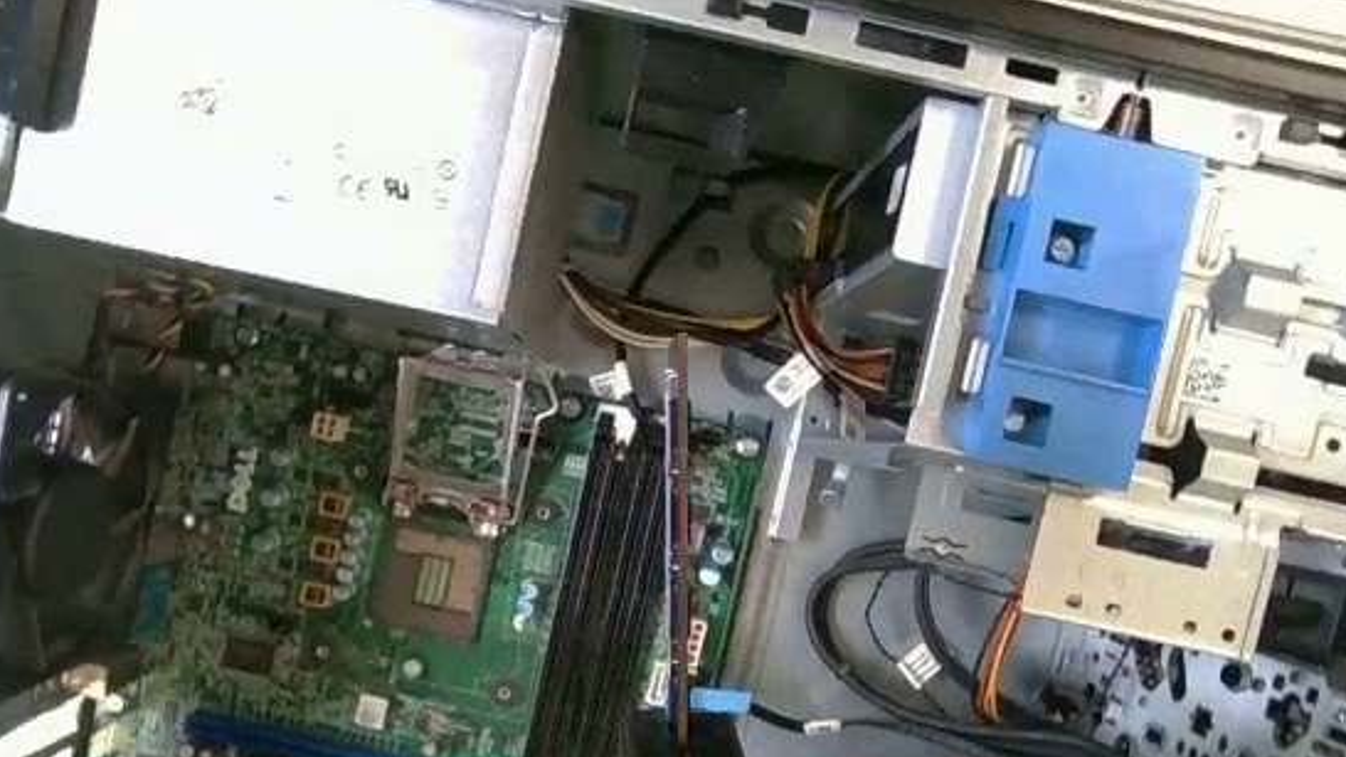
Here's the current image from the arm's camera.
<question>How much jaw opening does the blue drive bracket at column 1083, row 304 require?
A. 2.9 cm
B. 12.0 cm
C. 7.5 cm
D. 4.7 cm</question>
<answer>D</answer>
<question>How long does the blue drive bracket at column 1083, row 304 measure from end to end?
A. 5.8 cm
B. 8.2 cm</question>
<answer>B</answer>
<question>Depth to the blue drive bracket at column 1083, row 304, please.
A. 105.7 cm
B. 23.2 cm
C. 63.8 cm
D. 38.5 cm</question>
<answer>B</answer>
